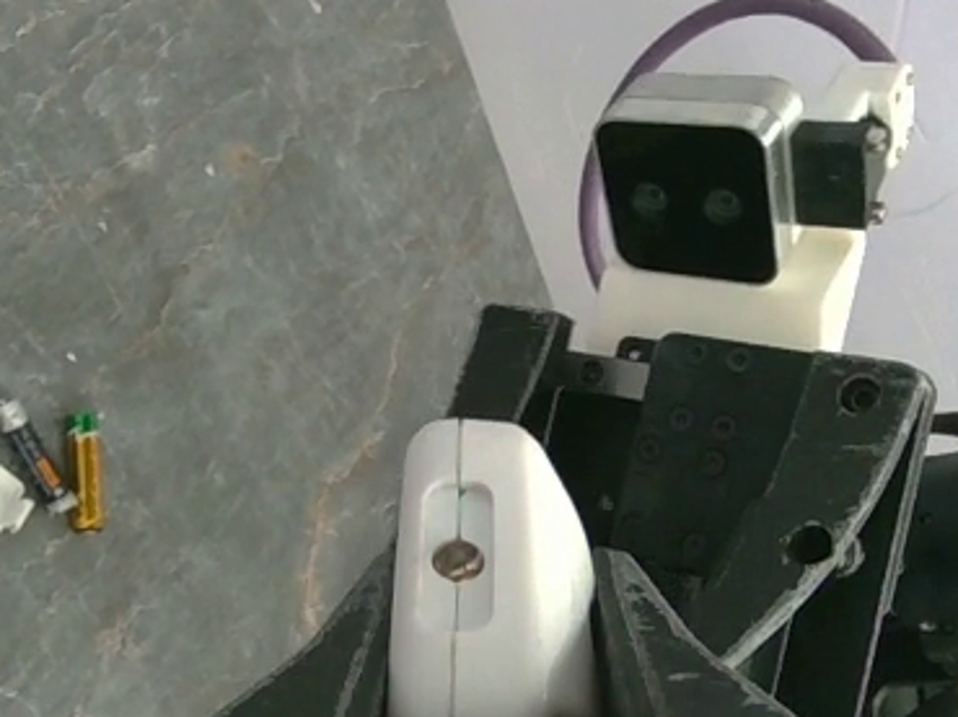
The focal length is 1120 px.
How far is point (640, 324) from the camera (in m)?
0.27
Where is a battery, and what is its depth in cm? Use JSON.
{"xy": [9, 415], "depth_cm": 37.3}
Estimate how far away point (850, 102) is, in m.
0.24
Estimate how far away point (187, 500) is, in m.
0.44
